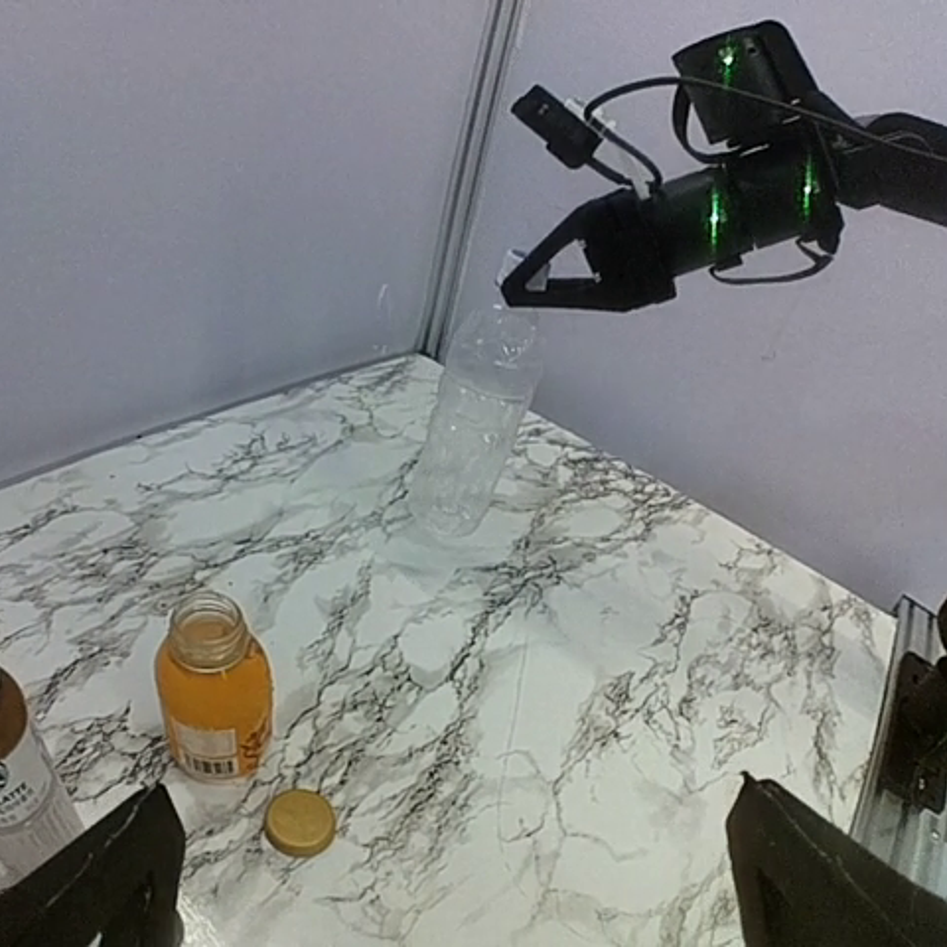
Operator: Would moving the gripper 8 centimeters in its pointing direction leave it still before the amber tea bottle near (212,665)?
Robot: yes
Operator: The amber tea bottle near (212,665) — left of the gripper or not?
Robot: yes
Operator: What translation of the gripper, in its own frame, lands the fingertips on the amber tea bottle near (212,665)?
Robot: 11.6 centimeters left, 11.5 centimeters down, 17.3 centimeters forward
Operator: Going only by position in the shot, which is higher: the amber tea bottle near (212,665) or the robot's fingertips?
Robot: the amber tea bottle near (212,665)
